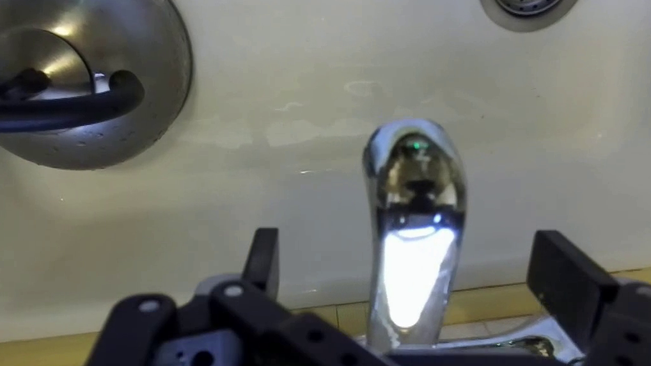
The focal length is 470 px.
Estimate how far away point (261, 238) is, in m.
0.147
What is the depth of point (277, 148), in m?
0.514
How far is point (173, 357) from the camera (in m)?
0.109
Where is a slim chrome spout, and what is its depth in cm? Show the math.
Position in the image: (413, 233)
Edge pixels: (372, 236), (462, 234)
Apparent size = √((462 - 372)² + (236 - 234)²) = 90 px
Real size ≈ 2.7 cm
Distance = focal length · real size / apparent size = 470 · 2.7 / 90 = 14.1 cm
